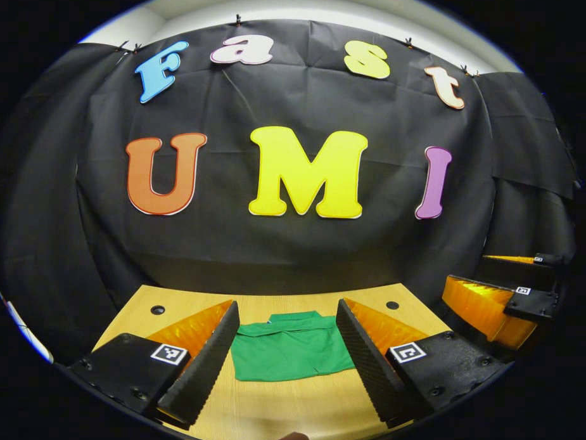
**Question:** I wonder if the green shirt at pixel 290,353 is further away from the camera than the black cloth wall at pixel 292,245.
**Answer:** no

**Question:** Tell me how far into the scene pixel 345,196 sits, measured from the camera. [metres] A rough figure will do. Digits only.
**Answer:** 0.59

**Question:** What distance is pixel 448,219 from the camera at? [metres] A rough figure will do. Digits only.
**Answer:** 0.65

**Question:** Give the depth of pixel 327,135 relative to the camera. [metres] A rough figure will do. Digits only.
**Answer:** 0.55

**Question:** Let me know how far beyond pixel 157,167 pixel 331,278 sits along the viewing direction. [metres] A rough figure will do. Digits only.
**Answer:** 0.14

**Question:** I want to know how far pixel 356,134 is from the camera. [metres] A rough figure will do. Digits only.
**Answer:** 0.56

